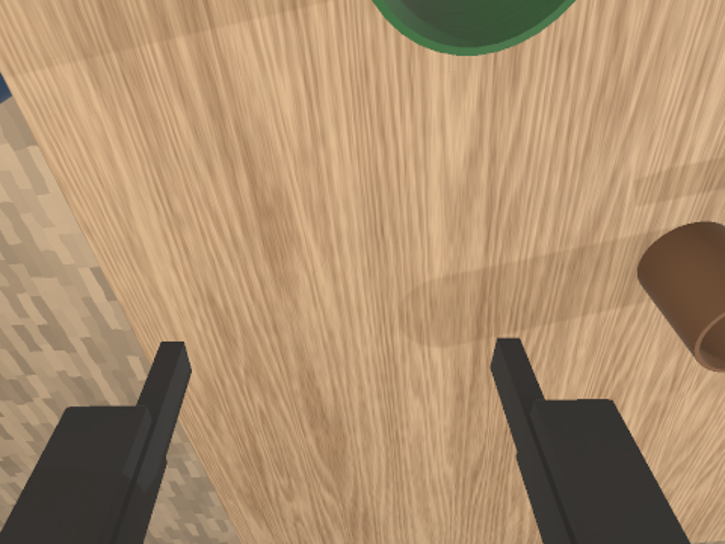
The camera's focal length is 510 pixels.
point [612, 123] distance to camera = 31.5 cm
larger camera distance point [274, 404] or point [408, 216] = Point [274, 404]
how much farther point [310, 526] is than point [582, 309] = 20.5 cm
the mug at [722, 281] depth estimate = 31.9 cm
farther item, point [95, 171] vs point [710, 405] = Point [710, 405]
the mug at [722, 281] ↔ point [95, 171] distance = 39.7 cm
